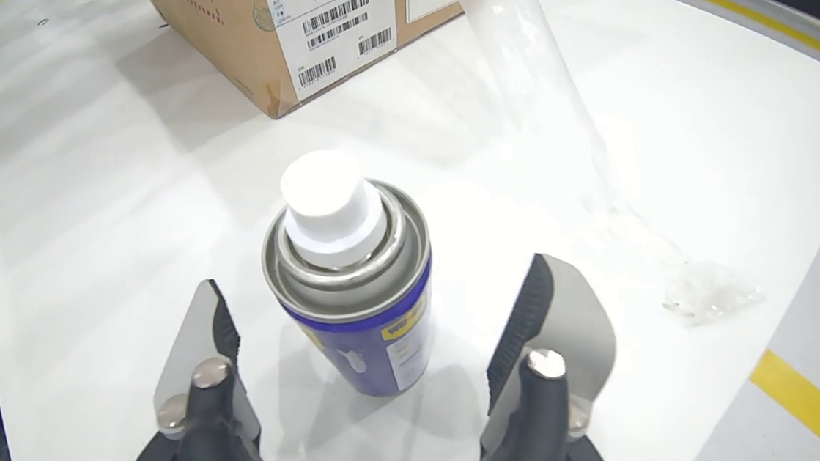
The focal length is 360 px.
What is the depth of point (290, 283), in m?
0.10
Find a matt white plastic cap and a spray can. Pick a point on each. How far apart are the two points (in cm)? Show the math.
Matt white plastic cap: pixel (327, 196), depth: about 7.8 cm
Spray can: pixel (355, 293), depth: about 9.3 cm
Difference across the image: about 2.3 cm
Depth difference = 9.3 - 7.8 = 1.5 cm
Distance = sqrt(difference across the image^2 + depth difference^2) = sqrt(2.3^2 + 1.5^2) = 2.7 cm
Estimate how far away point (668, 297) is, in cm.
16.9
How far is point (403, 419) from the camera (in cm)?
15.7
